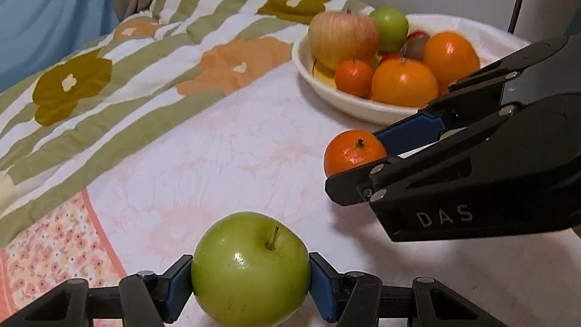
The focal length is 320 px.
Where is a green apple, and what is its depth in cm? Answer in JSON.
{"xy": [251, 273], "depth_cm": 11.8}
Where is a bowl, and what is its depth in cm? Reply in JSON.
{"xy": [491, 43], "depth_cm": 30.6}
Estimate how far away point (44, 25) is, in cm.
99.5
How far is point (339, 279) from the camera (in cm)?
11.0
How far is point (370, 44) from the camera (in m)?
0.27
